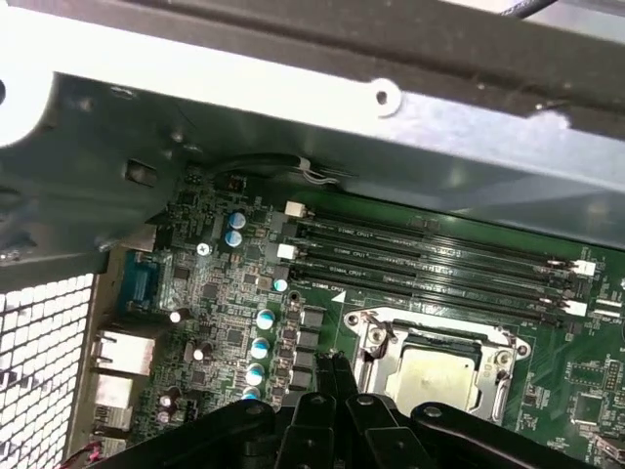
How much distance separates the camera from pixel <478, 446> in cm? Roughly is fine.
10 centimetres
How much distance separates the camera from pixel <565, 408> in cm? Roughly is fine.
21 centimetres
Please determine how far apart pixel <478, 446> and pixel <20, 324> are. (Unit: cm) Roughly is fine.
14 centimetres
